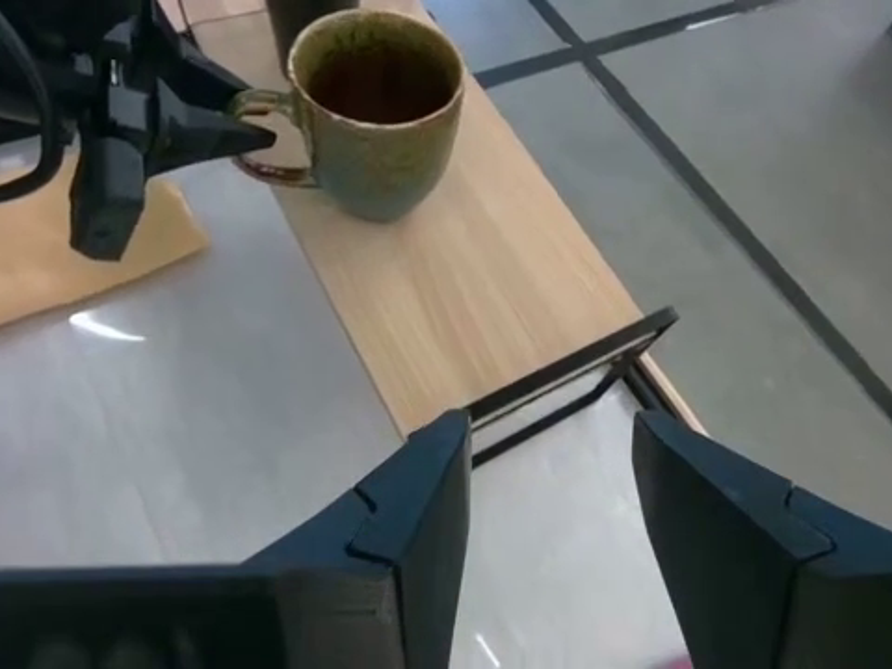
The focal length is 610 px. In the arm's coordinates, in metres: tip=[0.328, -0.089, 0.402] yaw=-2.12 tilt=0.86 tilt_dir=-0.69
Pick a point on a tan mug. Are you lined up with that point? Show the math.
Tan mug: at (370, 103)
Going straight down, the gripper lands at: (436, 604)
Error right in the image ≈ -0.076 m
Error up in the image ≈ 0.297 m
Image right, in the arm's axes = (cos(yaw), sin(yaw)) = (cos(-2.12), sin(-2.12)) = (-0.522, -0.853)
Image up, in the arm's axes = (-sin(yaw), cos(yaw)) = (0.853, -0.522)
Move = error right × image right + error up × image up = -0.076 × (-0.522, -0.853) + 0.297 × (0.853, -0.522) = (0.293, -0.090) m
Goal = tip + move = (0.328, -0.089) + (0.293, -0.090) = (0.621, -0.179) m
Distance to move = √(0.293² + (-0.090)²) = 0.307 m
Lined up (within 0.02 m)? 0.307 ≥ 0.02, so no
